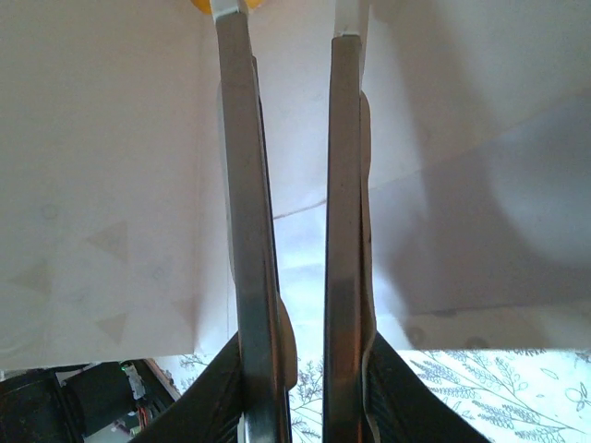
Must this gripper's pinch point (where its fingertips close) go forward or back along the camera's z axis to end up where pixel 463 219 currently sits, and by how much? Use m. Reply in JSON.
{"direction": "forward", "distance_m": 0.066}

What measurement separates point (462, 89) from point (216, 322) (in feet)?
0.800

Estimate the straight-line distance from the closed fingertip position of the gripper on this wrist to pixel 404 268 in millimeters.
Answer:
104

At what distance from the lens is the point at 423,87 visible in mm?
163

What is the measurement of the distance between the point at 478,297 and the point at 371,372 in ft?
0.371

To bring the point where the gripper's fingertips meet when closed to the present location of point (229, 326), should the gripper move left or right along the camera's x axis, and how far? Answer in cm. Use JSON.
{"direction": "left", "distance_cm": 5.6}

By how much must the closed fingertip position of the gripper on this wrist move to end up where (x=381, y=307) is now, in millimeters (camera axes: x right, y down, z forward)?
(44, 13, 101)

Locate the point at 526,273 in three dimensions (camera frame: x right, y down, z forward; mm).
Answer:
(96, 20, 149)

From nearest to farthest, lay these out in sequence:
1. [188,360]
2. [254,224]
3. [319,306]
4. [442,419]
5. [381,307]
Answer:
[442,419], [254,224], [381,307], [319,306], [188,360]

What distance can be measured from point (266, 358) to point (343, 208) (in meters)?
0.038

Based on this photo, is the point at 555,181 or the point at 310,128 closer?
the point at 555,181

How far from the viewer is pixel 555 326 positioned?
14.6cm

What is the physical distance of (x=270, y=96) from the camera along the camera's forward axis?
0.725 ft

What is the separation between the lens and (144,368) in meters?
0.382

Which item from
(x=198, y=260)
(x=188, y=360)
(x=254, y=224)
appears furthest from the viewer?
(x=188, y=360)

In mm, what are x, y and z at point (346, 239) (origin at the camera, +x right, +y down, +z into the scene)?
(11, 3, 83)

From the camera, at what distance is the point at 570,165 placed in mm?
134

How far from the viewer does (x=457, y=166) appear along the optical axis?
15.9 cm

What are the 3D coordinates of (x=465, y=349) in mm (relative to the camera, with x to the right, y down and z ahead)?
(81, 60, 171)

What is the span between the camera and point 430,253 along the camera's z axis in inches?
6.85

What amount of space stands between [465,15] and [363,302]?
0.135m

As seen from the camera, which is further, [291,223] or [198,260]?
[198,260]

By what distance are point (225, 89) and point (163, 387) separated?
0.369m

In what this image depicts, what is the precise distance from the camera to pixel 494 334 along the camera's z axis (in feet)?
0.530

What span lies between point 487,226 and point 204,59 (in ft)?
0.761

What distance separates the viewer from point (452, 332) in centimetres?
17.4

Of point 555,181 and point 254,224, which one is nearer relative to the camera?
point 254,224
